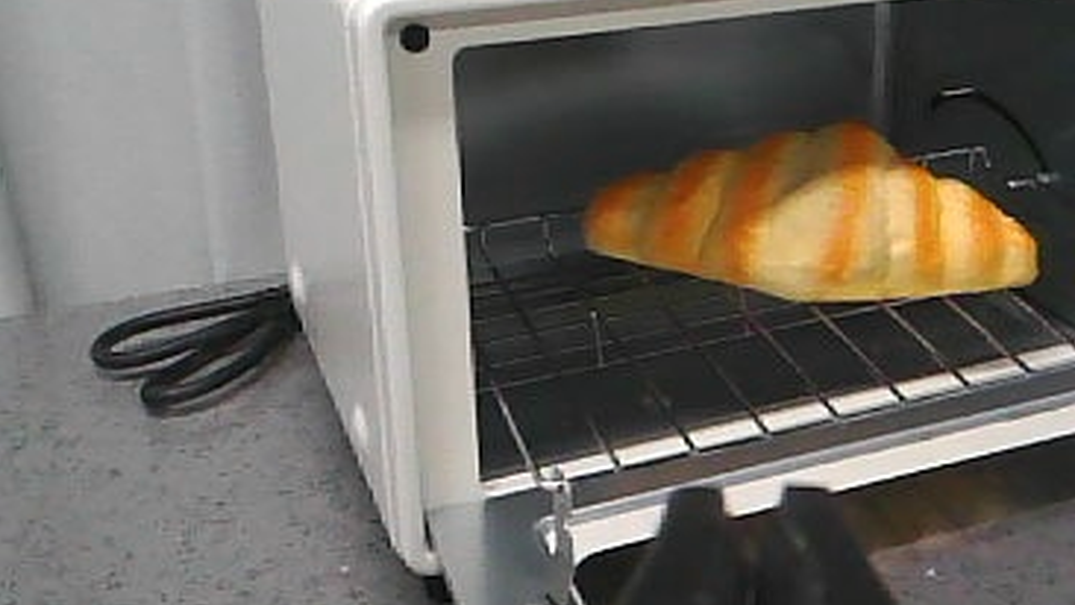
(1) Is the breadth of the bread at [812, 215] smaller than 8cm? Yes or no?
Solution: Yes
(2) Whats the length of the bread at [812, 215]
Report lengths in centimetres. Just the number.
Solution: 13.9
